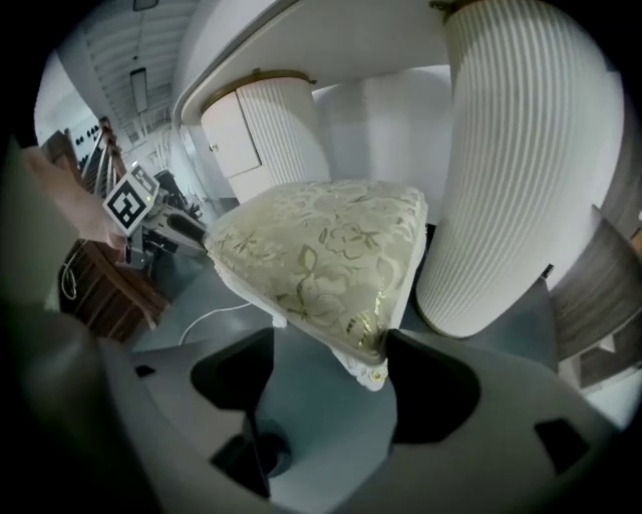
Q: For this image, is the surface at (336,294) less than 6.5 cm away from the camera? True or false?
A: False
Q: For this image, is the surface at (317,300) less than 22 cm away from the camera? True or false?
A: True
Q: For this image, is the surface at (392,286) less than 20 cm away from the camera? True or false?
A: True
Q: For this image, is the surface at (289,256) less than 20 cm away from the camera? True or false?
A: True
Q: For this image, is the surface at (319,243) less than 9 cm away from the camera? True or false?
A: False
